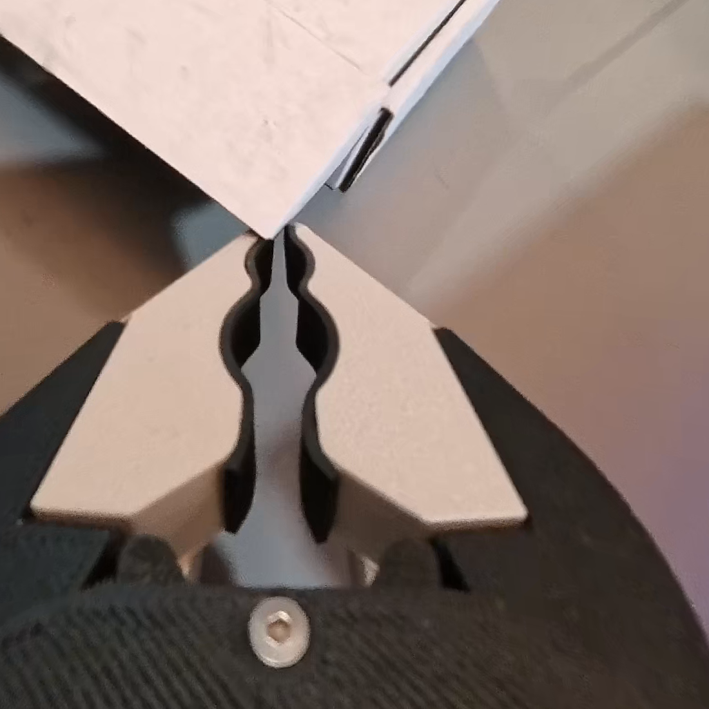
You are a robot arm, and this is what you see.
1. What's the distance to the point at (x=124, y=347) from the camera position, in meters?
0.086 meters
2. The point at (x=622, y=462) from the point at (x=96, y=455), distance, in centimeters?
18.1 centimeters
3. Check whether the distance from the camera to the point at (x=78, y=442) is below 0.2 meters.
yep
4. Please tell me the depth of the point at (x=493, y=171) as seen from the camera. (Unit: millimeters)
207 millimeters
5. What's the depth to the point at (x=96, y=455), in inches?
2.7 inches
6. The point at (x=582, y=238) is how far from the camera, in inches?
8.4 inches
